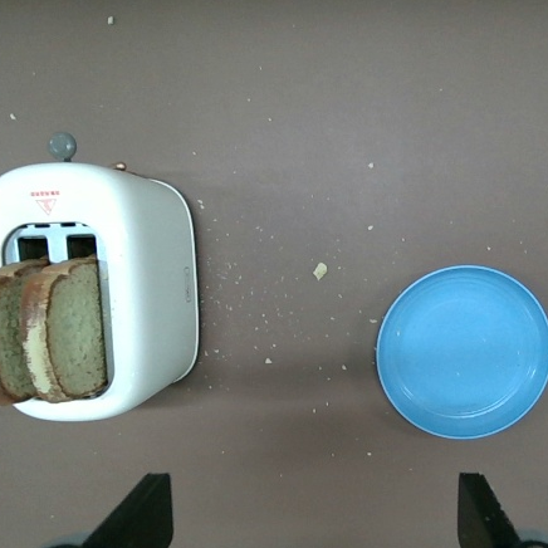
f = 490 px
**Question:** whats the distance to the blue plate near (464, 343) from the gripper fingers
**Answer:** About 42.5 cm.

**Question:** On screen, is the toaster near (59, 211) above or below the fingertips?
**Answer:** Above.

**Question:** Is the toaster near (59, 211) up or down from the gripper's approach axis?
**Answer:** Up.

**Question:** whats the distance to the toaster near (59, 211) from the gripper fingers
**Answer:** About 35.3 cm.

